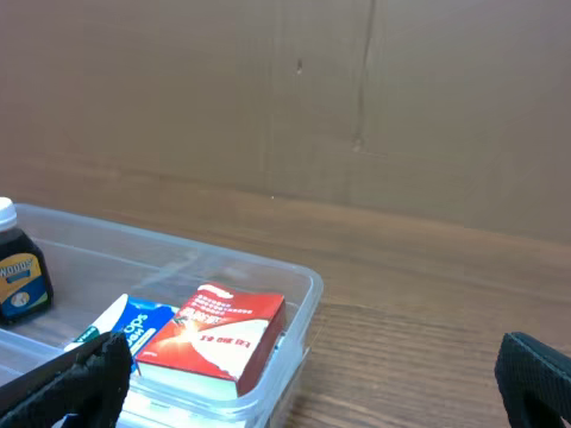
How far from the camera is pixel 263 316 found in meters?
0.279

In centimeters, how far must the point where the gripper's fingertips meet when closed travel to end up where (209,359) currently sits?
17.2

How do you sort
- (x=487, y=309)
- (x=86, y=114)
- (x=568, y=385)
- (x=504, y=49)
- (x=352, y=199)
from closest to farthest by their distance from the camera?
(x=568, y=385) < (x=487, y=309) < (x=504, y=49) < (x=352, y=199) < (x=86, y=114)

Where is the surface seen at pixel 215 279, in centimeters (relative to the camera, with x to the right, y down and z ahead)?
(-6.0, 5.7, 34.1)

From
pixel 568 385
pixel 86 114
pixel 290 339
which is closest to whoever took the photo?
pixel 568 385

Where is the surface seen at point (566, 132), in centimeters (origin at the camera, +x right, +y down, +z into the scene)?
(38.7, -11.2, 50.3)

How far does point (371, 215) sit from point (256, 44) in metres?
0.324

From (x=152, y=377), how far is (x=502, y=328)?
0.334 meters

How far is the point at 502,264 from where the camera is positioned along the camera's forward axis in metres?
0.496

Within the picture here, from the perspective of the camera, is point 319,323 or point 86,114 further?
point 86,114

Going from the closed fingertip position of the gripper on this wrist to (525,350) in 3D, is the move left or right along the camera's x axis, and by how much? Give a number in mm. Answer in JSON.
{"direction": "right", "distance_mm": 46}

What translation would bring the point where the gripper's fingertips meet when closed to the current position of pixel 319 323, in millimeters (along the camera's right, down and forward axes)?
(29, 76, 293)

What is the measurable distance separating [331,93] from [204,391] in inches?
18.54

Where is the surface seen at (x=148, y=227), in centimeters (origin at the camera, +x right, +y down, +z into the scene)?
(-19.5, 2.0, 56.4)

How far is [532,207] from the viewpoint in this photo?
1.822 feet

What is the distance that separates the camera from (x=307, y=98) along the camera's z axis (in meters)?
0.604

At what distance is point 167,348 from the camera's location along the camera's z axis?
260 mm

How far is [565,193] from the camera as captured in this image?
20.96 inches

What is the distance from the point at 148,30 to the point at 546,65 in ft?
1.970

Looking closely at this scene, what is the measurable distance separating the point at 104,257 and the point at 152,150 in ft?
1.330

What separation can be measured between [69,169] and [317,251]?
552 millimetres

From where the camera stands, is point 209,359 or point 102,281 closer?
point 209,359

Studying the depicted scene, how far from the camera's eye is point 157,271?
0.357 m

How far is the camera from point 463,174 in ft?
1.872

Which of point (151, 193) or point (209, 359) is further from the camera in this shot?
point (151, 193)

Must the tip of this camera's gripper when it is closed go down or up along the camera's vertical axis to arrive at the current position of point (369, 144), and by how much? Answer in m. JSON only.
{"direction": "up", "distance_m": 0.144}

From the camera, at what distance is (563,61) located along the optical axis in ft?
1.553
